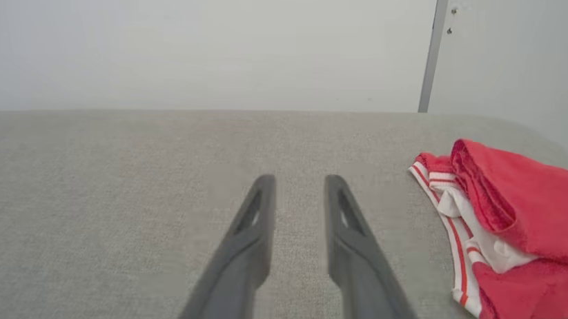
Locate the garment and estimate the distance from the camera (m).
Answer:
(565,221), 0.239 m

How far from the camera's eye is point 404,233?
0.274 metres

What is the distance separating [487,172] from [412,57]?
0.407 m

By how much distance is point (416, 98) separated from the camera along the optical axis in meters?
0.654

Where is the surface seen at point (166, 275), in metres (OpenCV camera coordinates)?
(-0.082, 0.081, 0.248)

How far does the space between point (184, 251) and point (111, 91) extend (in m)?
0.554

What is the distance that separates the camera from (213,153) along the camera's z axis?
371 mm

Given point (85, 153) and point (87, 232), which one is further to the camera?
point (85, 153)

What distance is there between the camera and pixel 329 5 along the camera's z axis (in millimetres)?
574

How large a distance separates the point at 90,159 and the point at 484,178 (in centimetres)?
37.7

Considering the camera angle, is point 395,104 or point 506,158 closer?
point 506,158

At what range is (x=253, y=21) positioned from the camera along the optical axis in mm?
598

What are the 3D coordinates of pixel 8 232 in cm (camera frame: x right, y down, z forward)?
(-22.3, 5.9, 28.3)

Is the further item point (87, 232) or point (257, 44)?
point (257, 44)

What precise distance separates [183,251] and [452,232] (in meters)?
0.207

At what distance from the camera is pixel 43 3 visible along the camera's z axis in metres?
0.608

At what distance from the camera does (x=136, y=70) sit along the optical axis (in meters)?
0.667

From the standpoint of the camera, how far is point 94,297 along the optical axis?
237mm
